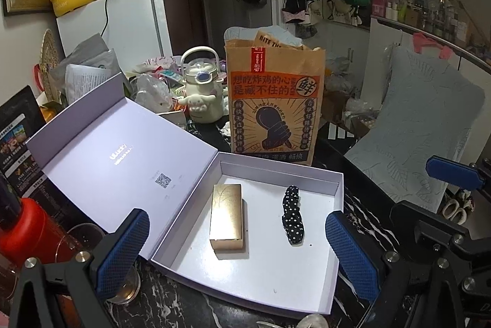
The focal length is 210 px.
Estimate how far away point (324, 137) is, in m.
1.433
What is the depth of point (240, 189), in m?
0.330
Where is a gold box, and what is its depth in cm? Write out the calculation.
Position in the image: (225, 228)
Edge pixels: (211, 216), (242, 216)
Span in pixels = 242 - 211 = 31 px
Physical span ≈ 4.4 cm
Distance = focal length * physical span / span in pixels = 210 * 4.4 / 31 = 29.8 cm
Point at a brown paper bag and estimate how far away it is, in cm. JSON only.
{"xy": [275, 85], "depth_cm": 30.6}
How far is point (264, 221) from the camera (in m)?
0.322
